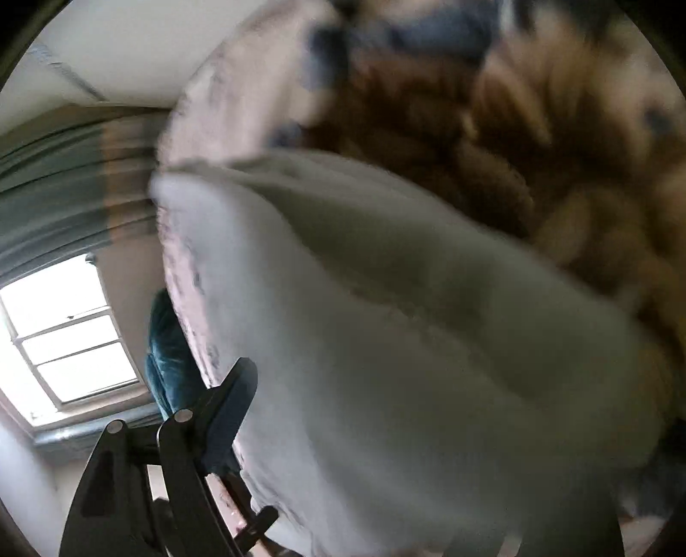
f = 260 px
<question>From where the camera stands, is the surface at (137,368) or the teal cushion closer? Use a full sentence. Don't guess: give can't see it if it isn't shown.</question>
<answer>Weighing the surface at (137,368) against the teal cushion for camera distance, the nearer is the teal cushion.</answer>
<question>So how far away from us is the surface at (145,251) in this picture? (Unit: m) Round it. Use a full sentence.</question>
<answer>Relative to the camera, the surface at (145,251) sits at a depth of 1.4 m.</answer>
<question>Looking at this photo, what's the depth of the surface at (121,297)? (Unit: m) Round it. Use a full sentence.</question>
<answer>Along the camera's viewing axis, the surface at (121,297) is 1.4 m out.</answer>
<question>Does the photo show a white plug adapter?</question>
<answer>No</answer>
